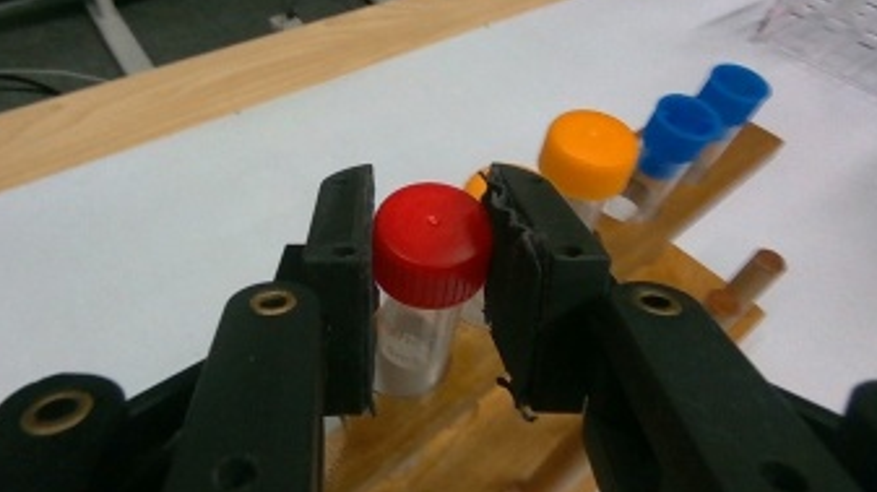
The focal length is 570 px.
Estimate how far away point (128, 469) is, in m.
0.06
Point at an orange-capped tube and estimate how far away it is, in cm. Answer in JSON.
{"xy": [589, 147], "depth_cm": 12.7}
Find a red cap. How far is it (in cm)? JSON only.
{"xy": [433, 230], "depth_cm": 9.3}
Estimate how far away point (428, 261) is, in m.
0.09
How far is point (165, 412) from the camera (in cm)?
6.6
